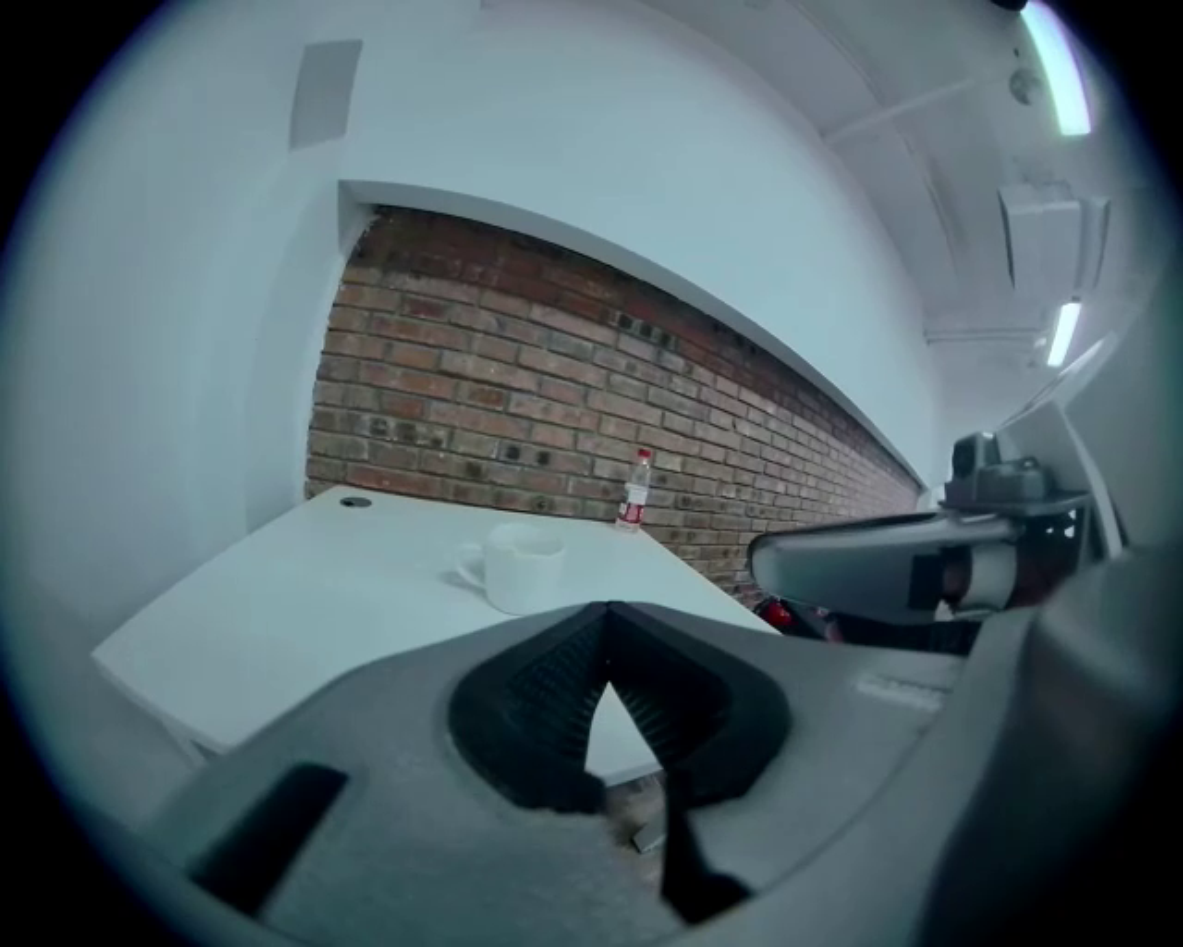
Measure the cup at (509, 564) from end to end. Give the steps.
Real size: about 11.0 cm
Endpoints: (494, 606), (524, 526)
Apparent size = sqrt((524 - 494)^2 + (606 - 526)^2) = 85 px
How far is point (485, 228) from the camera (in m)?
0.529
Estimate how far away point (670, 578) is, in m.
0.510
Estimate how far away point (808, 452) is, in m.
1.137
